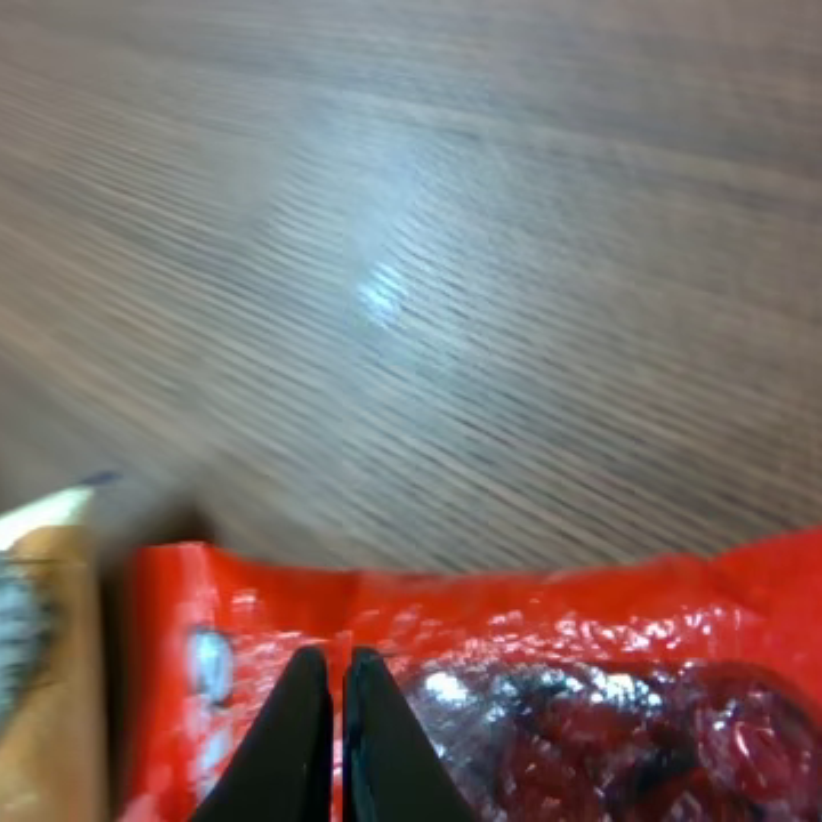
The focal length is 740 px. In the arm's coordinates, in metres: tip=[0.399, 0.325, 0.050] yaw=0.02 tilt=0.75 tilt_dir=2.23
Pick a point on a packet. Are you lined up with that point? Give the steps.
Packet: at (811, 677)
Spot straight below the gripper: (444, 640)
Offset right in the image ≈ 0.054 m
Offset up in the image ≈ 0.000 m
Image right, in the arm's axes = (cos(yaw), sin(yaw)) = (cos(0.02), sin(0.02)) = (1.000, 0.020)
Image up, in the arm's axes = (-sin(yaw), cos(yaw)) = (-0.020, 1.000)
Move = offset right × image right + offset up × image up = 0.054 × (1.000, 0.020) + 0.000 × (-0.020, 1.000) = (0.054, 0.001) m
New position = tip + move = (0.399, 0.325) + (0.054, 0.001) = (0.453, 0.326) m
Distance to move = √(0.054² + 0.001²) = 0.054 m
Lined up (within 0.02 m)? 0.054 ≥ 0.02, so no
